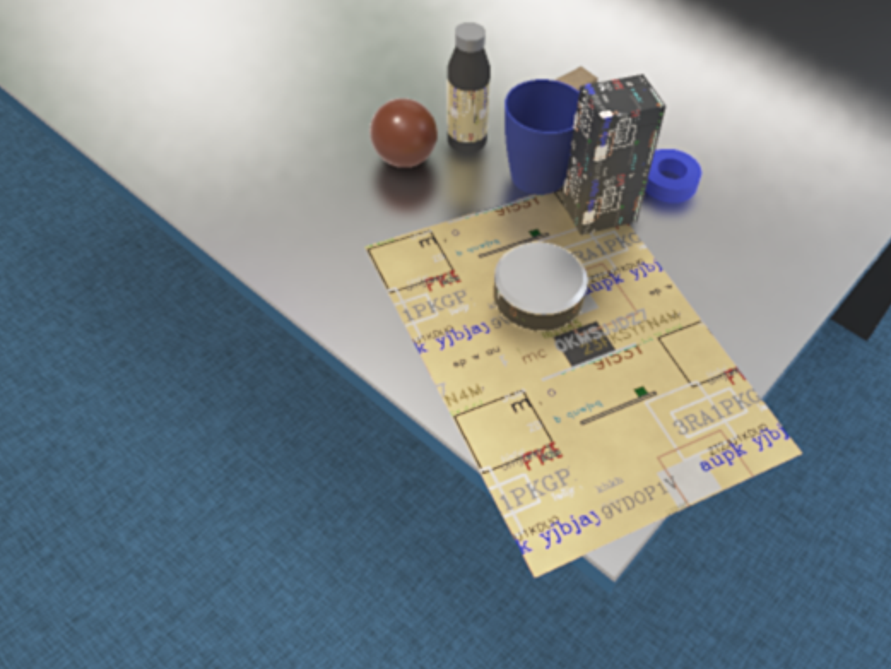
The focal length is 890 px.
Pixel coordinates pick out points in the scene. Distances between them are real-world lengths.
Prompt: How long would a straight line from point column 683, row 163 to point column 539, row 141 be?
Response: 17.8 cm.

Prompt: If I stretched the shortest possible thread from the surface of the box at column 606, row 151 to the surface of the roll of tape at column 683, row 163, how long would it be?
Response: 2.8 cm.

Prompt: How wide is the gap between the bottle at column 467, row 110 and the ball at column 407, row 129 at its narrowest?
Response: 1.7 cm.

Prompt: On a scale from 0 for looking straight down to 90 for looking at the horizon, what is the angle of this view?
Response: 36 degrees.

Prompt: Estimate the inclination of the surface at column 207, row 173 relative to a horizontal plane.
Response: 0 degrees.

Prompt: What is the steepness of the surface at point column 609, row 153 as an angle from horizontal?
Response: 90 degrees.

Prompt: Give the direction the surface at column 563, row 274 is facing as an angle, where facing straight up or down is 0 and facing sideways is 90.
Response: 0 degrees.

